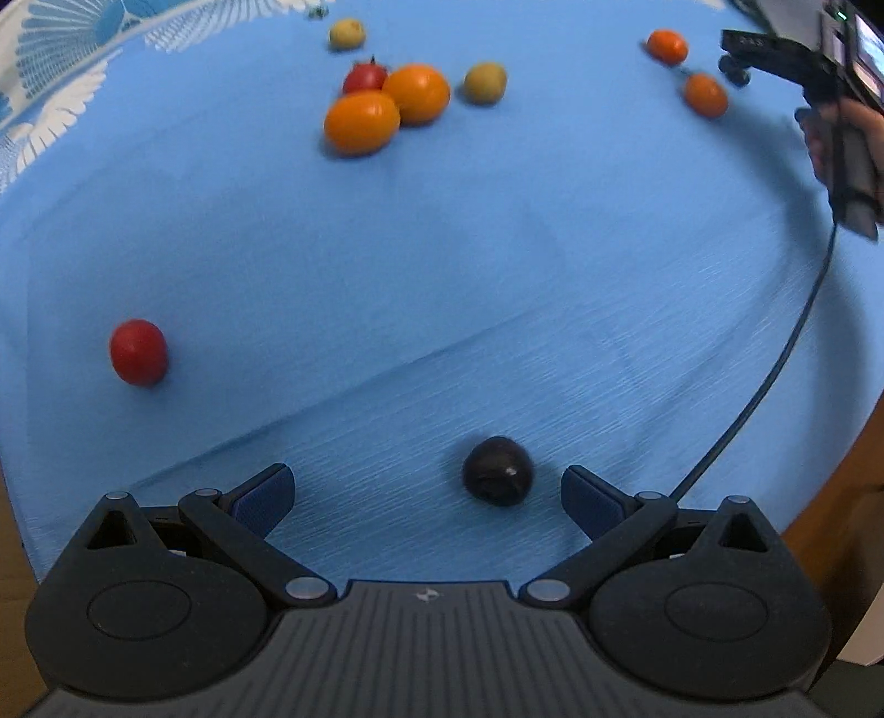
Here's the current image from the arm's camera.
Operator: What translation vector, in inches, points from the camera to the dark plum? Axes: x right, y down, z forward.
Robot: [0.9, 1.4, 5.5]
